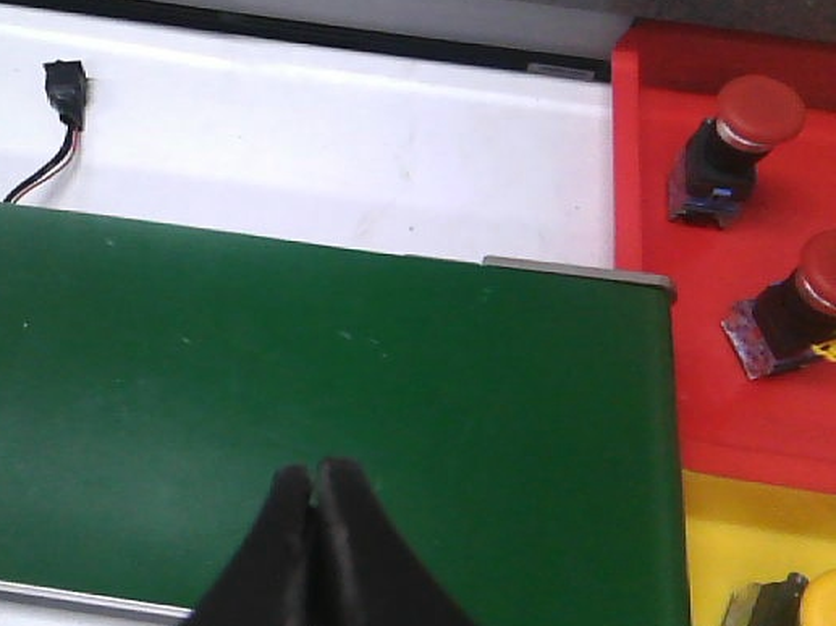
How do I get my jaws over to the yellow button at pixel 820,597? Need all three directions. Answer in a sentence.
=> Seen from the gripper's frame, the fingertips reach the yellow button at pixel 820,597 by moving 163 millimeters to the right, 111 millimeters down and 117 millimeters forward.
What would it take, sideways and vertically, for the arm to point at the round red-capped push button at pixel 762,109? Answer in a sentence.
=> Lining up the fingers on the round red-capped push button at pixel 762,109 means moving them 193 millimeters to the right and 29 millimeters up.
Identify whether the green conveyor belt is left or right of the gripper in the image. Answer in a sentence.
=> In this image, the green conveyor belt sits on the gripper's left.
